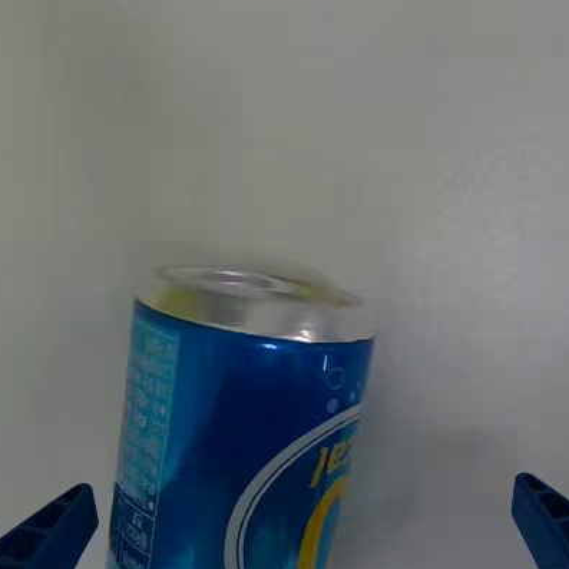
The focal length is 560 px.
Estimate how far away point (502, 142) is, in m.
0.139
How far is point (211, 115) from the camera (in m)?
0.140
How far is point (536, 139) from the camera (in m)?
0.138
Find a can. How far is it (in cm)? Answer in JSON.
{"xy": [240, 426], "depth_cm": 10.4}
